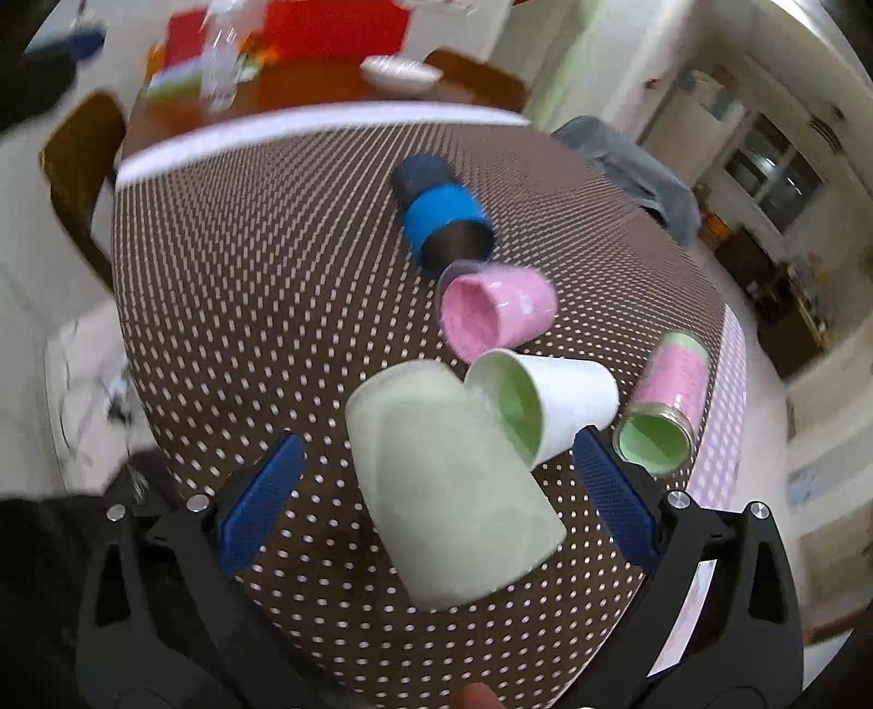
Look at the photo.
> Camera distance of the pink cup at (x=495, y=306)?
The pink cup at (x=495, y=306) sits about 8.0 in away.
> Determine whether the pink cup at (x=495, y=306) is narrower than 4.5 in. (Y/N)
Y
> Give me a length estimate for the pink cup at (x=495, y=306).
3.4 in end to end.
> The bowl at (x=392, y=74) and the white paper cup at (x=540, y=400): which of them is farther from the lens?
The bowl.
